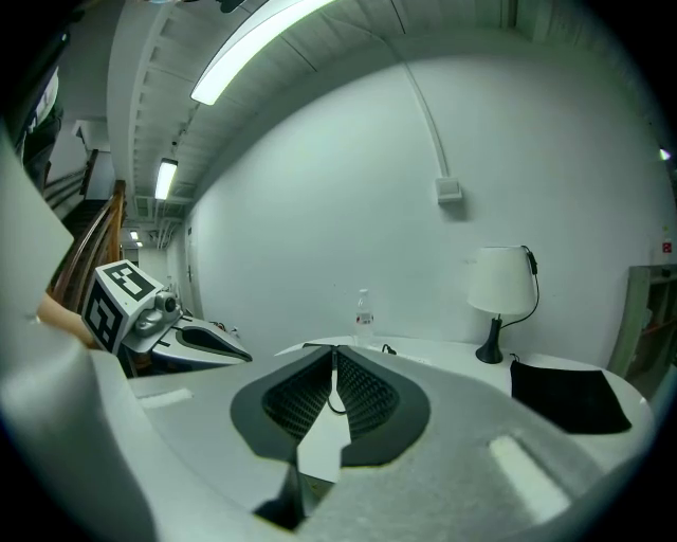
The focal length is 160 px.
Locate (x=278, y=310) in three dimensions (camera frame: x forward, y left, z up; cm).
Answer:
(101.0, 38.7, -27.9)

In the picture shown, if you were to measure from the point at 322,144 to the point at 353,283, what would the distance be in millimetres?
762

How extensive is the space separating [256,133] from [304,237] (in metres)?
1.180

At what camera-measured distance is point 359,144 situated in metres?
0.645

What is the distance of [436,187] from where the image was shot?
0.476m

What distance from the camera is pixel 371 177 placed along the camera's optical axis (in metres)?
0.635

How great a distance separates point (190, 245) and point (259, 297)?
2481 mm

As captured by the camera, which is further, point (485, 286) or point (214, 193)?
point (214, 193)

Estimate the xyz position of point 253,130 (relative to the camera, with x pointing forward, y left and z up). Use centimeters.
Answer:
(111.7, 78.0, 128.5)

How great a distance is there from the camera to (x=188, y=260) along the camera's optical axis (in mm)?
2485

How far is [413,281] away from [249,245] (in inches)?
45.32

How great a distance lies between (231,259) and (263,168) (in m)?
0.861

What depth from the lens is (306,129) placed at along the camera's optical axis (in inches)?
31.37

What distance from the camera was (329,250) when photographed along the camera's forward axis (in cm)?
77.3

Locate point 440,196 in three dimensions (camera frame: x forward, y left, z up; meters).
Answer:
(0.475, -0.361, 0.252)

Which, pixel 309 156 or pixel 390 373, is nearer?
pixel 390 373

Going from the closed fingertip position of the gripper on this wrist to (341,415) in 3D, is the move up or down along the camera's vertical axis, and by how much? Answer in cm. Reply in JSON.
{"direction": "down", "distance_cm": 27.9}

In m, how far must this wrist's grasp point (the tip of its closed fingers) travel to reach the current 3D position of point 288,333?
1.005

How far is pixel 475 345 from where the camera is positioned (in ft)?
1.477

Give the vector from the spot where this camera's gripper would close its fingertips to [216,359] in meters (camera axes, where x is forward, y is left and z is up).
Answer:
(0.019, 0.114, -0.038)

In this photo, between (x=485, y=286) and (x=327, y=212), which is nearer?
(x=485, y=286)

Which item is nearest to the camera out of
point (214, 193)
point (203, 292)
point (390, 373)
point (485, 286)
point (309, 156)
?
point (390, 373)

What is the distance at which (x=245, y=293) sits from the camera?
123.0 centimetres

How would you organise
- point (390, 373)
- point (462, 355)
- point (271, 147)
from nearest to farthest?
point (390, 373) < point (462, 355) < point (271, 147)

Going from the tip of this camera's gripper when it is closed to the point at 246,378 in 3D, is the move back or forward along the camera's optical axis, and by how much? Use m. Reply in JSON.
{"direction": "back", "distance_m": 0.051}

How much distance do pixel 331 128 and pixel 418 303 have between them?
3.187 ft

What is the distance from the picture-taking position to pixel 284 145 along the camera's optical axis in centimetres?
90.0
